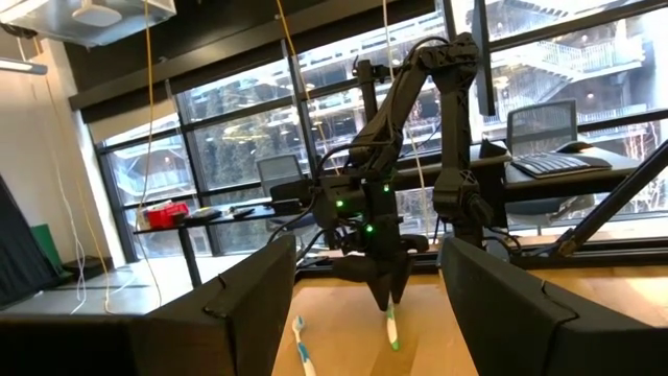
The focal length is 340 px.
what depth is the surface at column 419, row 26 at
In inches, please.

121.6 inches

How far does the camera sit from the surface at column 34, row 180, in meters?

3.973 meters

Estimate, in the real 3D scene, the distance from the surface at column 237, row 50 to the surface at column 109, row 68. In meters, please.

1.686 meters

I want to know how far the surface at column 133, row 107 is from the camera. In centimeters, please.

397.0 centimeters

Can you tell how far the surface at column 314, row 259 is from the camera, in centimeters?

81.3 centimeters

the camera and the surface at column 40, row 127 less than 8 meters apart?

yes

